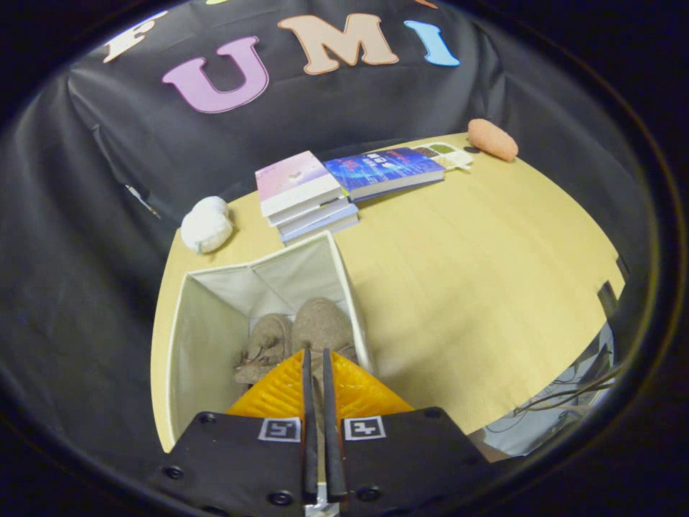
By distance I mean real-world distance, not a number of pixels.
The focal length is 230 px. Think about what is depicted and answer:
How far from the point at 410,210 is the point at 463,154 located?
33.7 cm

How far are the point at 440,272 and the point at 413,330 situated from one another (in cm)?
12.3

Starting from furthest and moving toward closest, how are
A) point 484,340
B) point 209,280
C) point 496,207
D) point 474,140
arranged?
point 474,140 → point 496,207 → point 484,340 → point 209,280

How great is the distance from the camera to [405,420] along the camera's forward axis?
0.208ft

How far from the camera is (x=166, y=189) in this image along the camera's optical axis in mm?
647

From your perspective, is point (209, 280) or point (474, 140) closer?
point (209, 280)

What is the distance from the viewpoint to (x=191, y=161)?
24.23 inches

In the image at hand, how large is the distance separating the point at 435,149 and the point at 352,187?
1.236 ft

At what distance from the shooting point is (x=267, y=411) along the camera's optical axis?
0.072 m

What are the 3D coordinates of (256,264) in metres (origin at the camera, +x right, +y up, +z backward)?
(-0.096, -0.007, -0.245)

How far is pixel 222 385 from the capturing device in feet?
0.725

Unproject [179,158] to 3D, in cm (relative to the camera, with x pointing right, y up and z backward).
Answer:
(-54.3, 40.5, -58.6)

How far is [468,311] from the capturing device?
0.325m

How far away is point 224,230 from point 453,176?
1.954 feet

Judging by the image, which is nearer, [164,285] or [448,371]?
[448,371]

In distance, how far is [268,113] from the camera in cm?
57.9

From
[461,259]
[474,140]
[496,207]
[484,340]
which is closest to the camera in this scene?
[484,340]

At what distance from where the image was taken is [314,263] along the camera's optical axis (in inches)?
10.41

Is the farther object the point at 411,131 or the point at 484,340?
the point at 411,131

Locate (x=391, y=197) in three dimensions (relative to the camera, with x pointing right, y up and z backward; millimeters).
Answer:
(109, 160, -515)

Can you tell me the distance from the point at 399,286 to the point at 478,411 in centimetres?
27.1

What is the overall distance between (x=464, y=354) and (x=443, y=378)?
1.95 inches

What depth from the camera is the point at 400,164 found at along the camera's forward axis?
0.518 meters
